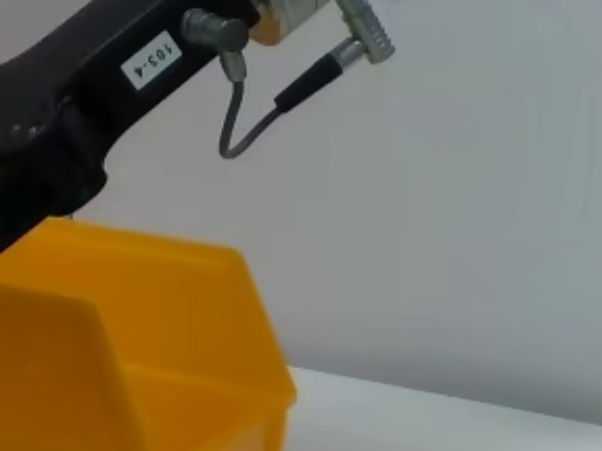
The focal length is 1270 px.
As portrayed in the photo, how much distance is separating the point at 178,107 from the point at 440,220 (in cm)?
19.4

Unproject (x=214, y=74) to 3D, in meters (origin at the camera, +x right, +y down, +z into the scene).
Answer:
(-0.059, -0.103, 0.861)

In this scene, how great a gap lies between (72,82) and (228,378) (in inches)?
8.09

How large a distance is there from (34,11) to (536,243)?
0.354 meters

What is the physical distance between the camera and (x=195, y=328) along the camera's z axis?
1.874ft

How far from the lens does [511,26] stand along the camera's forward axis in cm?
81.4

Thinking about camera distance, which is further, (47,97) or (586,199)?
(586,199)

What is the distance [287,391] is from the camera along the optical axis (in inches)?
22.26

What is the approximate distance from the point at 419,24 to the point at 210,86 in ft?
0.487

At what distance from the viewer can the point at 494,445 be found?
0.722 meters

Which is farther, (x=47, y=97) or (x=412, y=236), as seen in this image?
(x=412, y=236)

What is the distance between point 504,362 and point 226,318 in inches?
12.78

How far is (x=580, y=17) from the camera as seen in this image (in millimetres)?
804

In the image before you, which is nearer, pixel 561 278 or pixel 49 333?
pixel 49 333

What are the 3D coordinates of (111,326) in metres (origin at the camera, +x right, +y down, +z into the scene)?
(-0.086, 0.046, 0.583)

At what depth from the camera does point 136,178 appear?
0.883 metres

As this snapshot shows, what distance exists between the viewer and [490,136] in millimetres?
825

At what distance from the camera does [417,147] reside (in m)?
0.836

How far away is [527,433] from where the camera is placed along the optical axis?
0.751m

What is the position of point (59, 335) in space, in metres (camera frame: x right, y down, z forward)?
(-0.083, 0.038, 0.445)

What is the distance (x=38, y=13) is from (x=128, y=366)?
0.320 m
